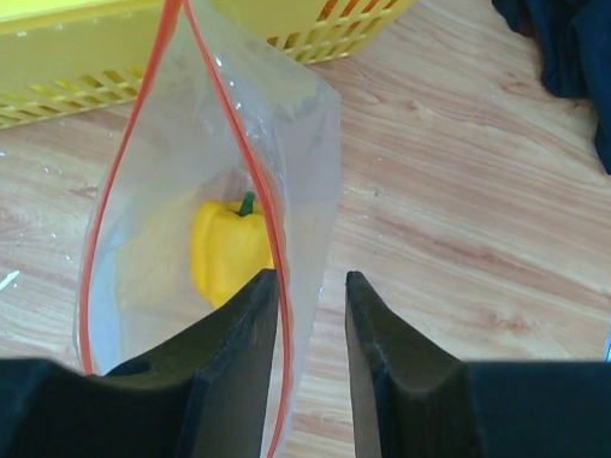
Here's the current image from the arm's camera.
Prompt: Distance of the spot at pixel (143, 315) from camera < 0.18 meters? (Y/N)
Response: N.

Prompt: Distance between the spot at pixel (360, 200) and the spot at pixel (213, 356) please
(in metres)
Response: My estimate is 0.350 meters.

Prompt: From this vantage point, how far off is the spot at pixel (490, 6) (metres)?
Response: The camera is 0.436 meters from the spot at pixel (490, 6).

